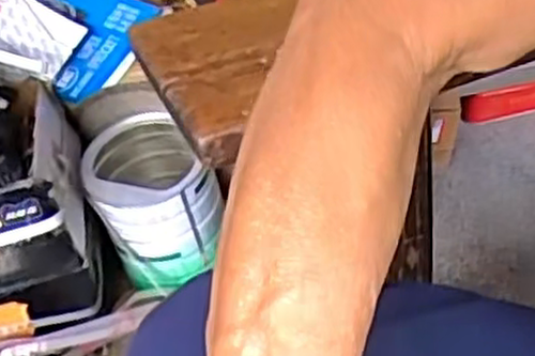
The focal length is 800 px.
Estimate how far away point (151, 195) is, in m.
0.796
